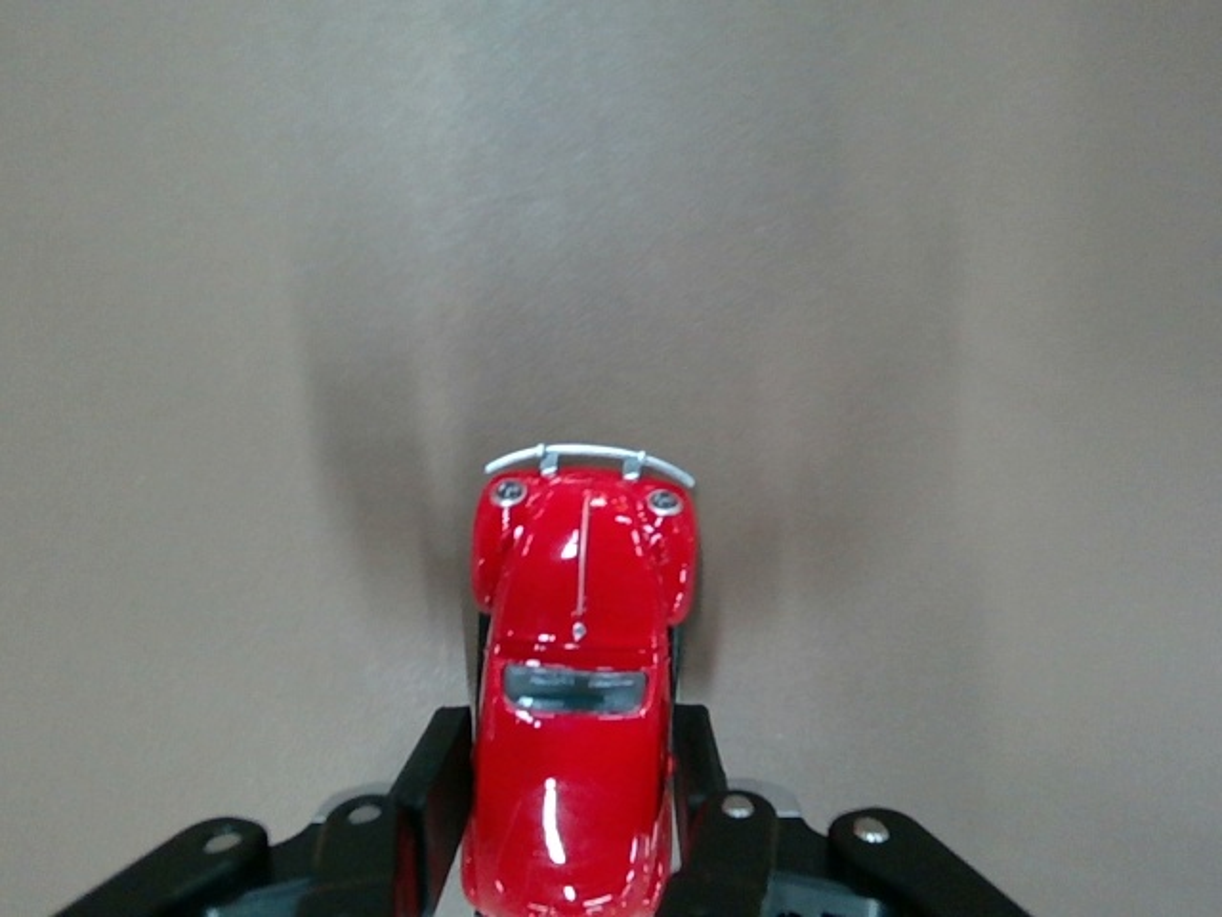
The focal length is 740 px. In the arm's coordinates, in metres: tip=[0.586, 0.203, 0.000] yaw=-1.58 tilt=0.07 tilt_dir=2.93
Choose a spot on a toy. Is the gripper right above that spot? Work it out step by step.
Toy: pixel (573, 707)
Where the gripper would land: (570, 746)
Gap right in the image ~ 0.003 m
Gap up in the image ~ 0.022 m
Image right, in the arm's axes = (cos(yaw), sin(yaw)) = (cos(-1.58), sin(-1.58)) = (-0.009, -1.000)
Image up, in the arm's axes = (-sin(yaw), cos(yaw)) = (1.000, -0.009)
Move = gap right * image right + gap up * image up = 0.003 * (-0.009, -1.000) + 0.022 * (1.000, -0.009) = (0.022, -0.003) m
New position = tip + move = (0.586, 0.203) + (0.022, -0.003) = (0.608, 0.200) m
Distance to move = sqrt(0.022**2 + (-0.003)**2) = 0.022 m
Lined up (within 0.02 m)? 0.022 >= 0.02, so no
